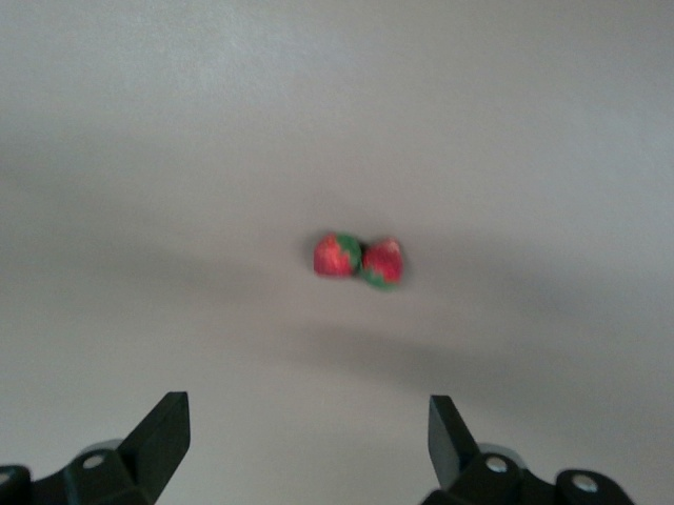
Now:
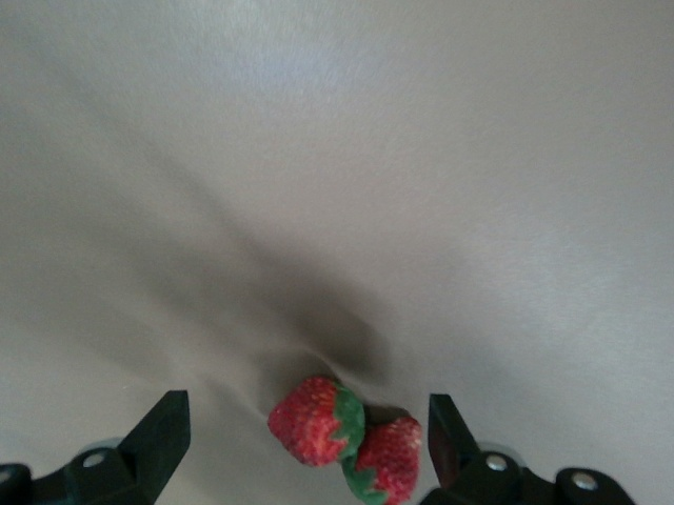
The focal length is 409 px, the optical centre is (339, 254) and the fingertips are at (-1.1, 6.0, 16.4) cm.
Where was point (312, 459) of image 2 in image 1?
[336, 272]
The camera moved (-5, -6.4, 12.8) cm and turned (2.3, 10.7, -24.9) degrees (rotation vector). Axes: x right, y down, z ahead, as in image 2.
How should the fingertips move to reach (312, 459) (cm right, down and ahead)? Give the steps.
Match in image 1: (336, 272)
Lens distortion: small
Corrected for the turn = (336, 272) rotated by (-2.3, -10.7, 24.9) degrees = (250, 269)
Disparity in y = 269 - 459 = -190 px
Pixels from centre = 269 - 254 = 15 px
Depth = (focal length * move down - pixels from centre * move ahead) / disparity = (409 * (-6.4) - 15 * 12.8) / (-190) = (-2617.6 - 192) / (-190) = -2809.6 / (-190) = 14.8 cm
Right of the camera = (x - centre x) * depth / focal length = (312 - 339) * 14.8 / 409 = -1.0 cm
Down from the camera = (y - centre y) * depth / focal length = (459 - 254) * 14.8 / 409 = 7.4 cm
Offset = (right, down, depth) - fingertips = (-1.0, 7.4, 14.8) - (-1.1, 6.0, 16.4) = (0.1, 1.4, -1.6) cm
If I closed now, would that point be between the fingertips? maybe
